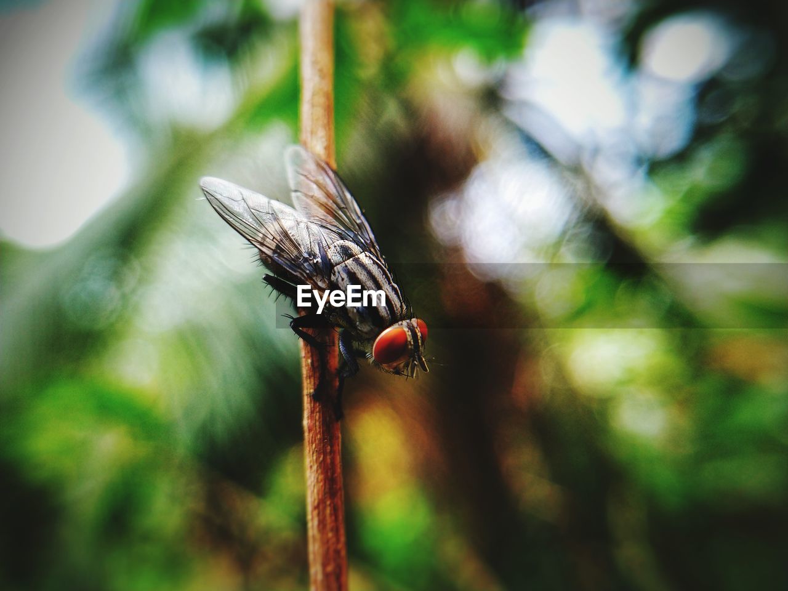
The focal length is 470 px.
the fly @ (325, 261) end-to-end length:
1.1 centimetres
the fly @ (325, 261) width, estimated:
0.4 centimetres
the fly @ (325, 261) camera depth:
1.9 centimetres
